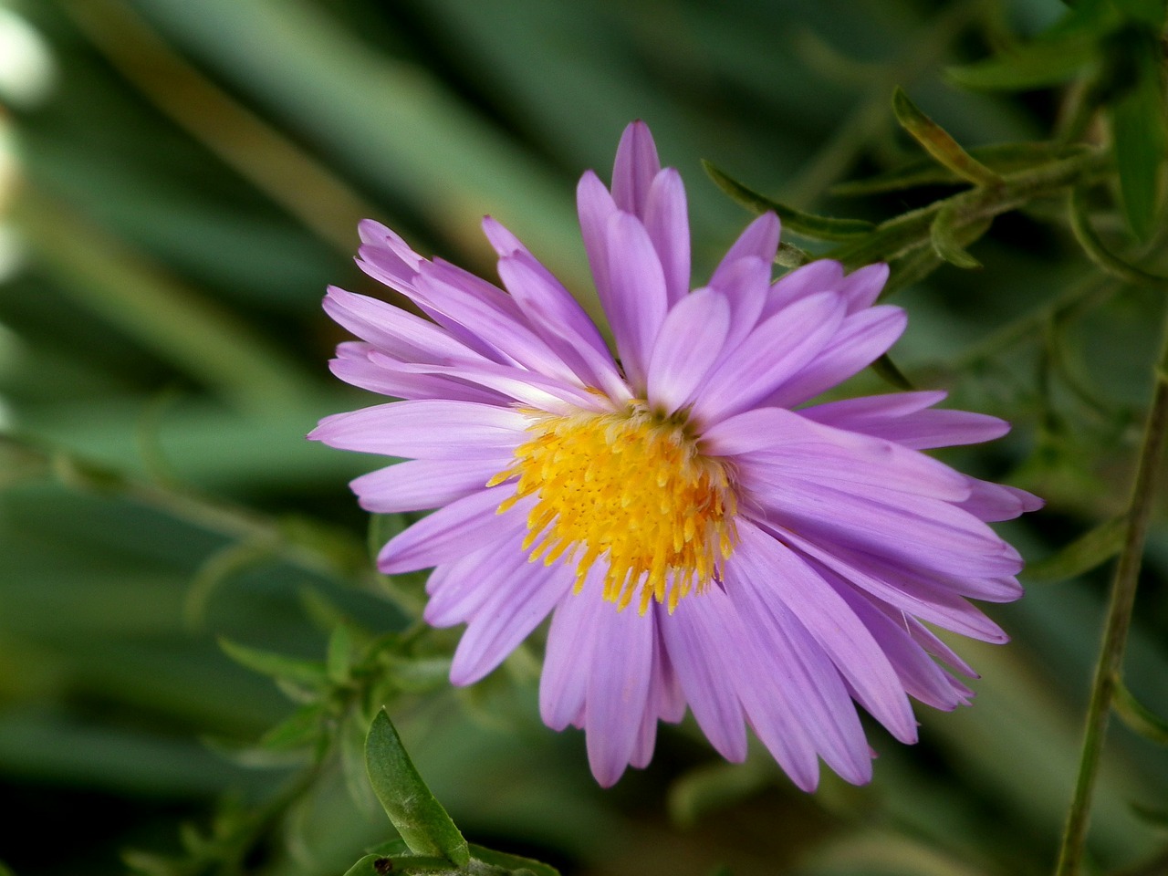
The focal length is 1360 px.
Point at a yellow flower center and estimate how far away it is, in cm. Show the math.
Position in the image: (626, 503)
Edge pixels: (518, 449), (729, 554)
Apparent size = √((729 - 518)² + (554 - 449)²) = 236 px
Actual size ≈ 1.3 cm
Distance from the camera = focal length × actual size / apparent size = 1360 × 1.3 / 236 = 7.5 cm
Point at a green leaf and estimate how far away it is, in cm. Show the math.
Position in the image: (945, 175)
Edge pixels: (830, 190), (1083, 147)
Apparent size = √((1083 - 830)² + (190 - 147)²) = 257 px
Actual size ≈ 1.2 cm
Distance from the camera = focal length × actual size / apparent size = 1360 × 1.2 / 257 = 6.4 cm
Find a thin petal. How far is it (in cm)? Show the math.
Position in the image: (829, 454)
Edge pixels: (707, 431), (968, 484)
Apparent size = √((968 - 707)² + (484 - 431)²) = 266 px
Actual size ≈ 1.2 cm
Distance from the camera = focal length × actual size / apparent size = 1360 × 1.2 / 266 = 6.1 cm
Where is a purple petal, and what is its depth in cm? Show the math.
Position in the image: (888, 526)
Edge pixels: (755, 492), (1021, 559)
Apparent size = √((1021 - 755)² + (559 - 492)²) = 274 px
Actual size ≈ 1.3 cm
Distance from the camera = focal length × actual size / apparent size = 1360 × 1.3 / 274 = 6.5 cm
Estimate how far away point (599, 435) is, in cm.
7.4
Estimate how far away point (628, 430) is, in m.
0.073
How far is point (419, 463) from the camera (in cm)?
7.4
